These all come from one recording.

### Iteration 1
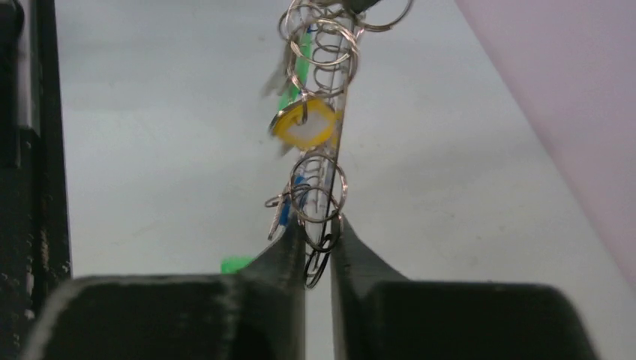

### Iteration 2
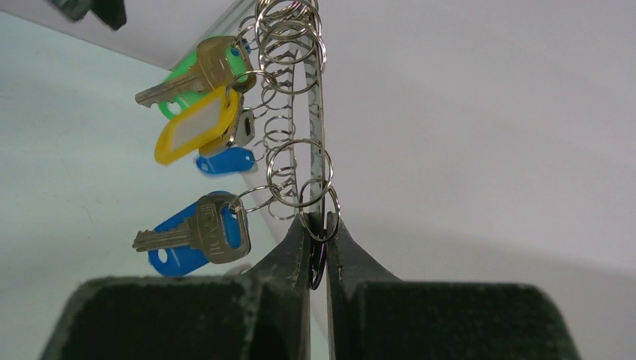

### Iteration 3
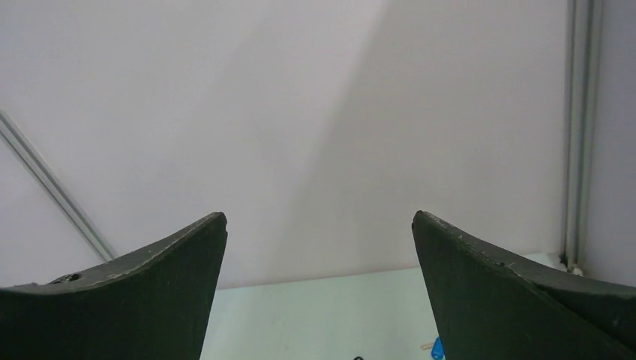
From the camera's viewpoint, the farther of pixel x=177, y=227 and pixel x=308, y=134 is pixel x=177, y=227.
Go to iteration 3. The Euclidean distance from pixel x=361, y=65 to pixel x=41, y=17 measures 25 inches.
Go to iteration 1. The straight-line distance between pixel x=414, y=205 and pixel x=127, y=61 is 15 inches.
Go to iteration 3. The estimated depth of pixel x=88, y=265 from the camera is 36 inches.
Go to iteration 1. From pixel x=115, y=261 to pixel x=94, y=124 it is 6 inches.
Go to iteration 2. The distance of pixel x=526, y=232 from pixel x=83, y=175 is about 29 inches.
